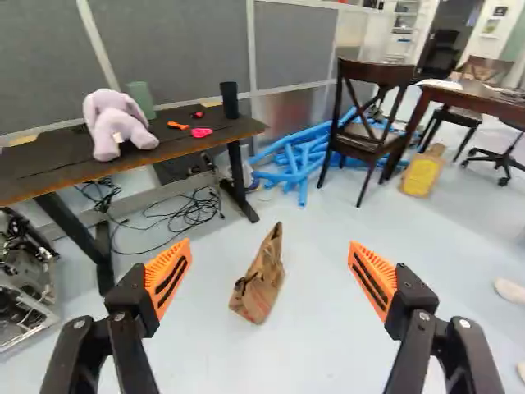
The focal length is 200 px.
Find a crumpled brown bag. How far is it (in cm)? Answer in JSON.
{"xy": [260, 283], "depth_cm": 79.6}
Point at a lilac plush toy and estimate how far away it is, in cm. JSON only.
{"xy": [115, 126], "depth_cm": 71.2}
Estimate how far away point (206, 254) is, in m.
1.167
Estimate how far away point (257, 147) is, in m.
1.755
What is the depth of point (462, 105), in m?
1.166
